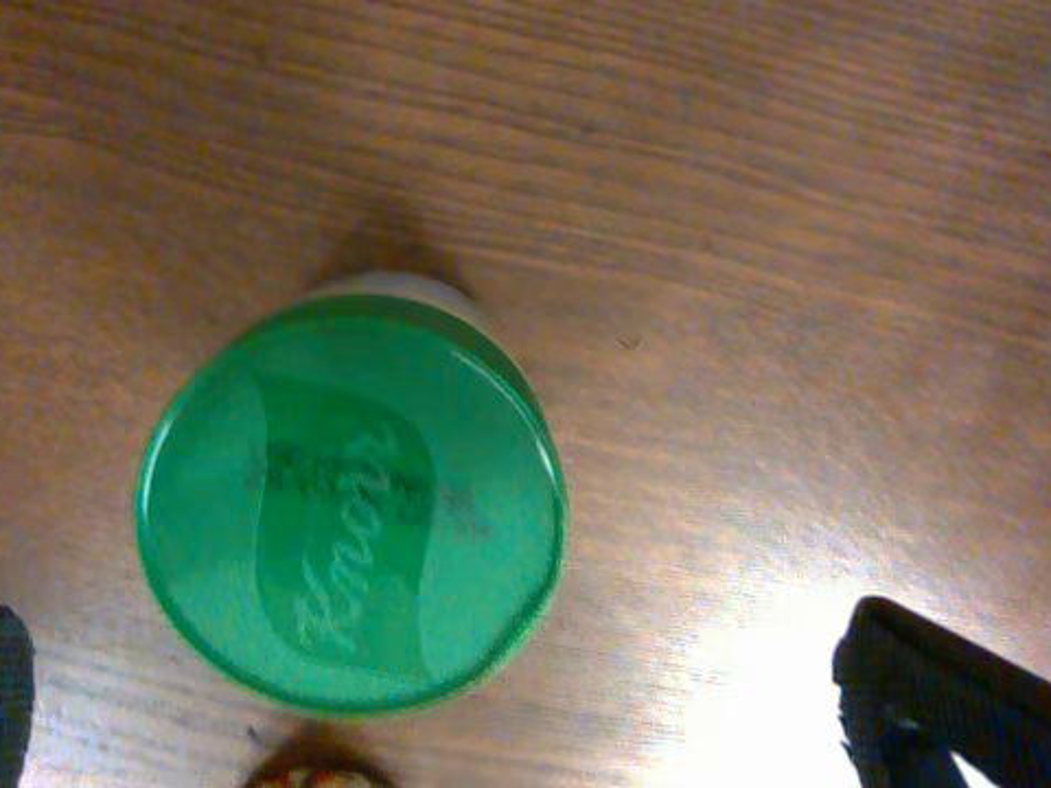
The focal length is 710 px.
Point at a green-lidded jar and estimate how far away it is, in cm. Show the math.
Pixel: (351, 504)
Endpoints: (184, 634), (528, 389)
Size in the image = √((528 − 184)² + (634 − 389)²) = 422 px
Physical size ≈ 6.5 cm
Depth = focal length × physical size ÷ size in the image = 710 × 6.5 ÷ 422 = 10.9 cm
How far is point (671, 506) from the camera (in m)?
0.198
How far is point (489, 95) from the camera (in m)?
0.170
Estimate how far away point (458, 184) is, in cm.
17.5
